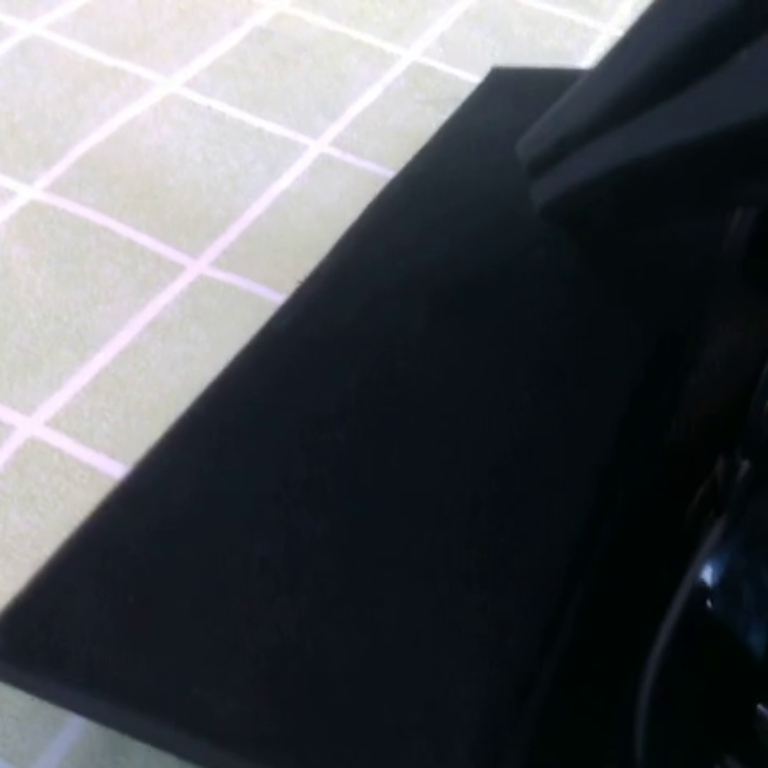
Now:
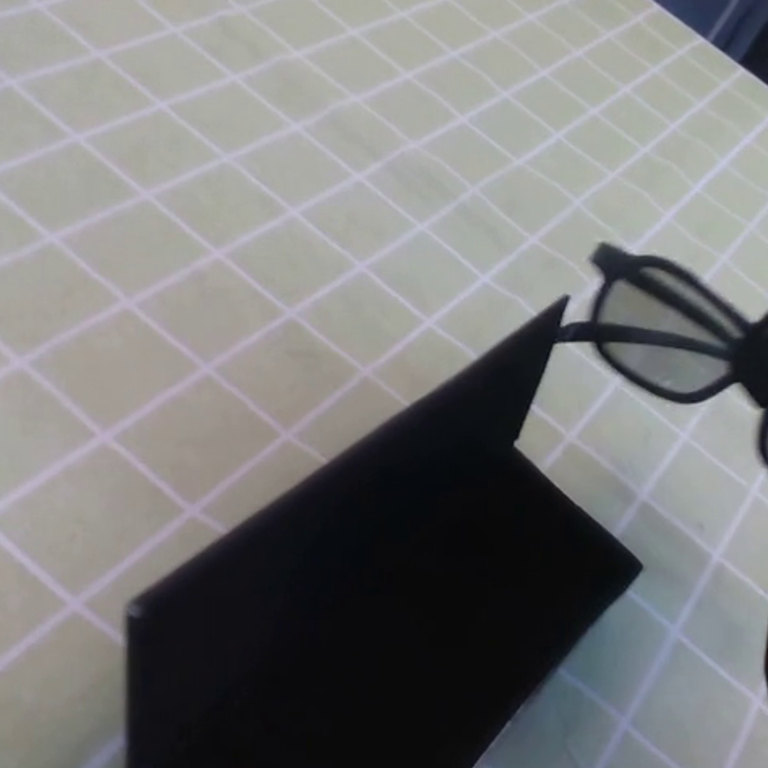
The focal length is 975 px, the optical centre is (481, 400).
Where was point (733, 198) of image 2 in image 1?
out of view
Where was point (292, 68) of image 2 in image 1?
out of view
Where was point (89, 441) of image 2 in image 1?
[175, 276]
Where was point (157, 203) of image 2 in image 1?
out of view
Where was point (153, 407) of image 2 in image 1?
[257, 212]
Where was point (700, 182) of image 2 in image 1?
out of view
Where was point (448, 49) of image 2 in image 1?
out of view
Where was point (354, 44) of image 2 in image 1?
out of view
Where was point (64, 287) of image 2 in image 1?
[70, 84]
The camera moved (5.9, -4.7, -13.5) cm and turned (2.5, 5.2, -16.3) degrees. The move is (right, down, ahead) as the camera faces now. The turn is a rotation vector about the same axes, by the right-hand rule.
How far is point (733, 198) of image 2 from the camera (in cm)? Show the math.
Same point in image 1: out of view, so can't triangulate
Depth ≈ 57.8 cm
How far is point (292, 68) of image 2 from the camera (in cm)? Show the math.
Same point in image 1: out of view, so can't triangulate
Depth ≈ 48.8 cm
